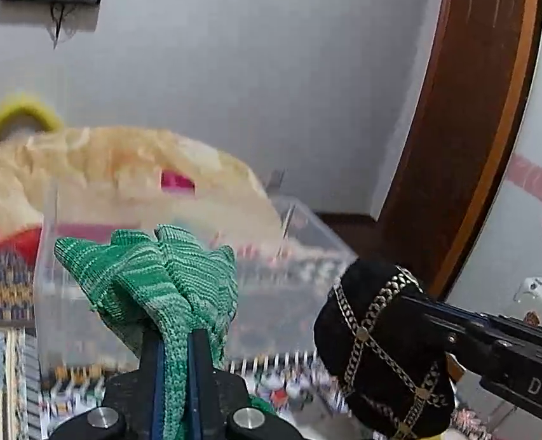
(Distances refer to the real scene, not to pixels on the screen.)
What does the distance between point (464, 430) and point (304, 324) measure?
0.642 ft

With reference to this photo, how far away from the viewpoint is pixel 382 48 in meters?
2.06

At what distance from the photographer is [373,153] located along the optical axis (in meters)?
2.41

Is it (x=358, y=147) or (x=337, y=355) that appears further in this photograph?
(x=358, y=147)

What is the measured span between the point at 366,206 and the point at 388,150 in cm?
40.8

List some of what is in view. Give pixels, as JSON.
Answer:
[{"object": "clear plastic bin", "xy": [292, 277]}, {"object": "green knitted cloth", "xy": [158, 277]}]

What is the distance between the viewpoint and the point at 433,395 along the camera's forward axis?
0.17m

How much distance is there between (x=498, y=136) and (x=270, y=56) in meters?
1.08

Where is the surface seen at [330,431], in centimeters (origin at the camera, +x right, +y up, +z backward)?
(5.2, -15.3, -25.8)

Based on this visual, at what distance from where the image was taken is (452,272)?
4.657 feet

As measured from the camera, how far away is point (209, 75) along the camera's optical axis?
164.7cm

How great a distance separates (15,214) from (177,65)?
3.828ft

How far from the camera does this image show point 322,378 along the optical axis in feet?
1.00

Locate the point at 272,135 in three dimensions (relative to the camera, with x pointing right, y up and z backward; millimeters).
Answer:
(19, 429, -1970)

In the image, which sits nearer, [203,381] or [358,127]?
[203,381]

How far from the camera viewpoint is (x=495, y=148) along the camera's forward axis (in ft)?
4.12

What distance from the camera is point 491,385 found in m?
0.12
